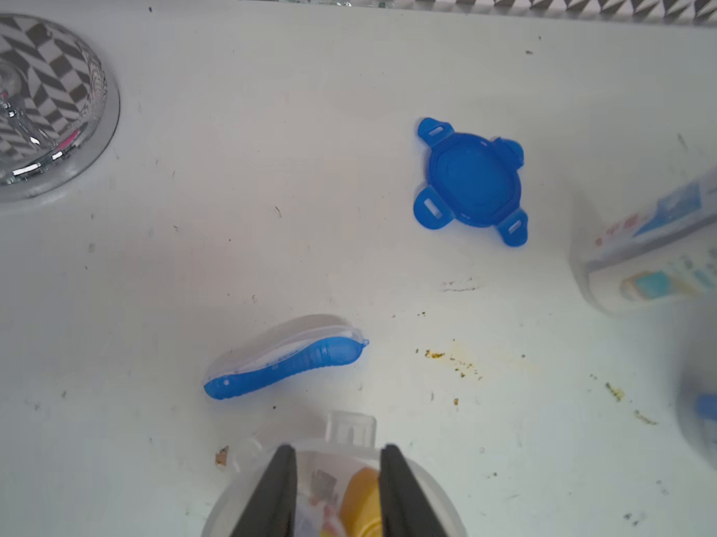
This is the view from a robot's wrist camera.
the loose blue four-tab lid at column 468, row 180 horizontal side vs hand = right
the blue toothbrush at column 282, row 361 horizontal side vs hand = left
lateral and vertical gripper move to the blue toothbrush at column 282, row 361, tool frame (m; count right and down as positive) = (-0.025, 0.073)
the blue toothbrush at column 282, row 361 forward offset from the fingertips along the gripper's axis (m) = 0.113
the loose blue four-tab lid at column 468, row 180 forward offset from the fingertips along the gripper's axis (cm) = 23.6
